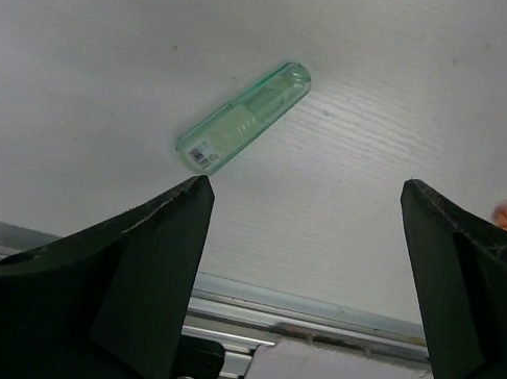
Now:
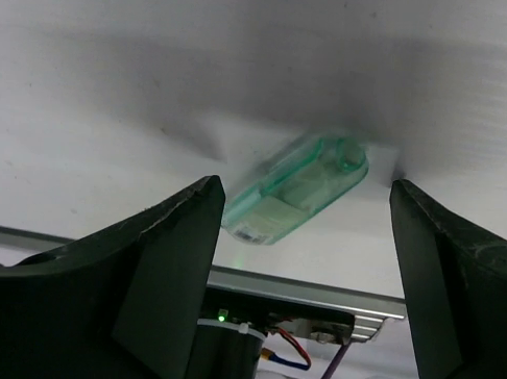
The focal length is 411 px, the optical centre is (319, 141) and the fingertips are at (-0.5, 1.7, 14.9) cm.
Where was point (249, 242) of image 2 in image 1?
[198, 163]
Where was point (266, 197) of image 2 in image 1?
[235, 106]
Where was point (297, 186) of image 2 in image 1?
[264, 93]
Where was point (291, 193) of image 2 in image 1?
[257, 100]
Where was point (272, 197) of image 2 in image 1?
[241, 105]
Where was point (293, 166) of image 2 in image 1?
[266, 76]
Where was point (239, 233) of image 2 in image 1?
[193, 152]
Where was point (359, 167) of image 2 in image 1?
[307, 81]
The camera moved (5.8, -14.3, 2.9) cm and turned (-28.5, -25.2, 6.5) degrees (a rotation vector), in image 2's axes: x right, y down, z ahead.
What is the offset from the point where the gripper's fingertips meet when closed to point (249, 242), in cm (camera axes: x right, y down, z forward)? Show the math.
In image 1: (198, 163)
Lens distortion: small
Corrected for the turn = (198, 163) rotated by (28.5, 25.2, -6.5) degrees = (374, -51)
Parallax in y = -51 - 242 = -293 px
Pixels from centre = -51 - 141 = -192 px
Depth = (focal length * move down - pixels from centre * move ahead) / parallax = (411 * (-14.3) - (-192) * 2.9) / (-293) = (-5877.3 - (-556.8)) / (-293) = -5320.5 / (-293) = 18.2 cm
Right of the camera = (x - centre x) * depth / focal length = (249 - 319) * 18.2 / 411 = -3.1 cm
Down from the camera = (y - centre y) * depth / focal length = (242 - 141) * 18.2 / 411 = 4.5 cm
From the fingertips = (right, down, depth) - fingertips = (-3.1, 4.5, 18.2) - (-0.5, 1.7, 14.9) = (-2.6, 2.8, 3.3) cm
If I closed now, would that point be between the fingertips? no
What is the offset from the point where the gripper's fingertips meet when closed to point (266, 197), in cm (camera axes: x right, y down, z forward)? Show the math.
In image 1: (235, 106)
Lens distortion: small
Corrected for the turn = (235, 106) rotated by (28.5, 25.2, -6.5) degrees = (406, -133)
Parallax in y = -133 - 197 = -330 px
Pixels from centre = -133 - 141 = -274 px
Depth = (focal length * move down - pixels from centre * move ahead) / parallax = (411 * (-14.3) - (-274) * 2.9) / (-330) = (-5877.3 - (-794.6)) / (-330) = -5082.7 / (-330) = 15.4 cm
Right of the camera = (x - centre x) * depth / focal length = (266 - 319) * 15.4 / 411 = -2.0 cm
Down from the camera = (y - centre y) * depth / focal length = (197 - 141) * 15.4 / 411 = 2.1 cm
From the fingertips = (right, down, depth) - fingertips = (-2.0, 2.1, 15.4) - (-0.5, 1.7, 14.9) = (-1.5, 0.4, 0.5) cm
If I closed now, would that point be between the fingertips? yes
